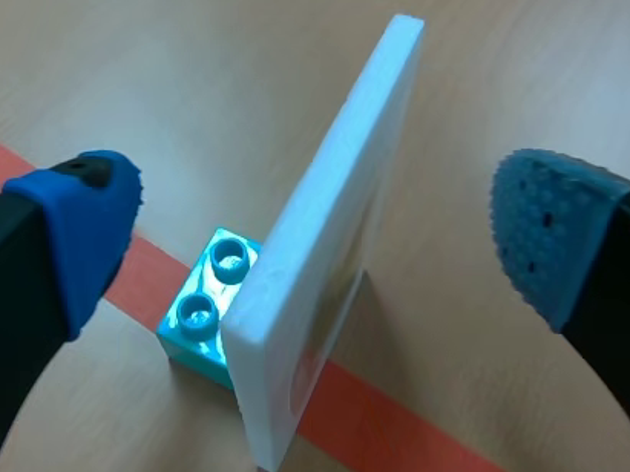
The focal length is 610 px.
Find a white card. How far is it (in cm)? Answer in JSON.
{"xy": [272, 353], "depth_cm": 7.7}
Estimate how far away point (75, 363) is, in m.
0.15
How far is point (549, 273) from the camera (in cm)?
10.3
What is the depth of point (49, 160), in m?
0.18
